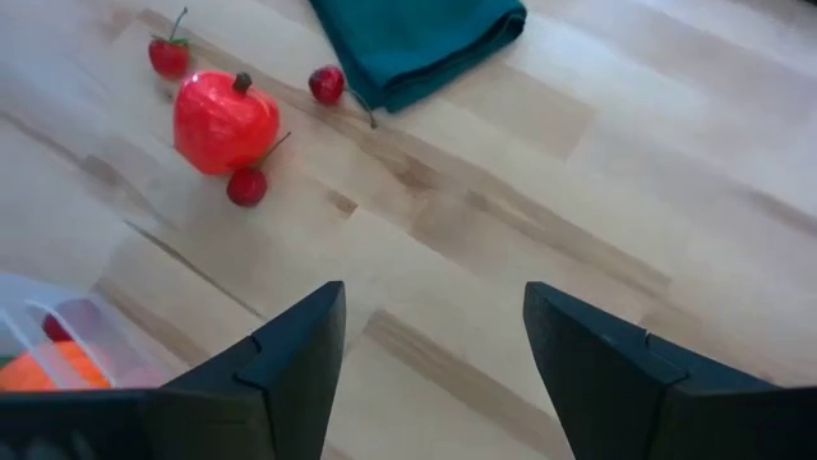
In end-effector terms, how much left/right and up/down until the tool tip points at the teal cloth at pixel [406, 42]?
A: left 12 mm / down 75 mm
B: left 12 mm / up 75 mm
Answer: B
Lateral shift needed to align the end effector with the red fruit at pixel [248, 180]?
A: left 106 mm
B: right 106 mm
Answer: A
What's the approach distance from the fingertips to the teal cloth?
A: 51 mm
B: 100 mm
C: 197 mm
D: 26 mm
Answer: C
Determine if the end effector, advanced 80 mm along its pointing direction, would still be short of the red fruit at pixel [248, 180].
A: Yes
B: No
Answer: A
